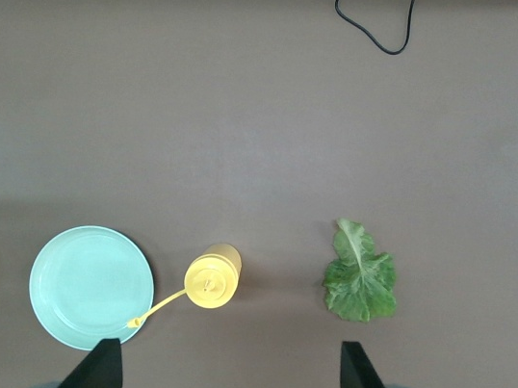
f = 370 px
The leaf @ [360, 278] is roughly 11 centimeters across.
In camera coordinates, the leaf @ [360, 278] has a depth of 59 centimeters.
